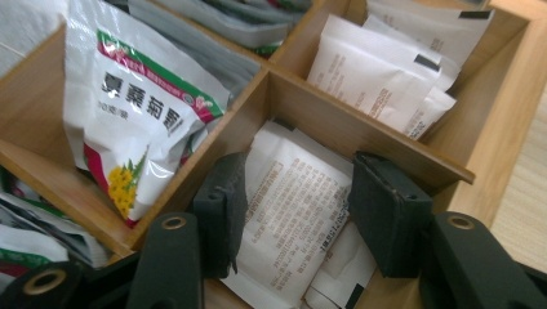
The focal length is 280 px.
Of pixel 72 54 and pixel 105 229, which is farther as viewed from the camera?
pixel 72 54

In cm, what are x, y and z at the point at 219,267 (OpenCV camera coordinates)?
(-1.3, 2.8, 6.9)

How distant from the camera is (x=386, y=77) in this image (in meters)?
0.113

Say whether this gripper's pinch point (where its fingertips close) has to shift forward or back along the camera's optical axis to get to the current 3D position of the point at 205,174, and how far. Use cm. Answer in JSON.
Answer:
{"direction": "back", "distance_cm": 2.5}

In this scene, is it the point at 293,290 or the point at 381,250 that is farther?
the point at 293,290

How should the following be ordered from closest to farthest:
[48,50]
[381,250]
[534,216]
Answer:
[381,250] → [48,50] → [534,216]

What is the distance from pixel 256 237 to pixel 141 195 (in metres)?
0.042

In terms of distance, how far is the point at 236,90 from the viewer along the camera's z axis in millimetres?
95

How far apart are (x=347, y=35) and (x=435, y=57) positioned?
41mm

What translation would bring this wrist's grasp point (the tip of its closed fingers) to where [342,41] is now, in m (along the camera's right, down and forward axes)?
(0.020, -0.053, 0.003)

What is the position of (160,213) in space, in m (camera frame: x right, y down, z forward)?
(-0.031, 0.016, 0.076)

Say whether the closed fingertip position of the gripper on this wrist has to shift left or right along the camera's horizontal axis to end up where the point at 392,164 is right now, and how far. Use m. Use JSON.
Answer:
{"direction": "right", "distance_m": 0.027}

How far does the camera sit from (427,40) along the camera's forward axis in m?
0.124

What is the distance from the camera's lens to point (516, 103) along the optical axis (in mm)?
88

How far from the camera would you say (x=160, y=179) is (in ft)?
0.298

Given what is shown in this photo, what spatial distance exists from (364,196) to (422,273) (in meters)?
0.024

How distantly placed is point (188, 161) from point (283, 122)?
4.5 cm

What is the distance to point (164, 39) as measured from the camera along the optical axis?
91 millimetres

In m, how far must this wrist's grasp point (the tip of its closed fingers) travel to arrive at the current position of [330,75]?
0.045

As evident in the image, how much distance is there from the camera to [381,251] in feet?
0.234

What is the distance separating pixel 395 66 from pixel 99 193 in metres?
0.131

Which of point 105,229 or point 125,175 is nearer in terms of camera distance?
point 105,229

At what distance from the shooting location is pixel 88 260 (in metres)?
0.070

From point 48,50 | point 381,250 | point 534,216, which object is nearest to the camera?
point 381,250

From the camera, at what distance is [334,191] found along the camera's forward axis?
101 millimetres

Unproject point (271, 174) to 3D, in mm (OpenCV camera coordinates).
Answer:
(-1, 7, 103)
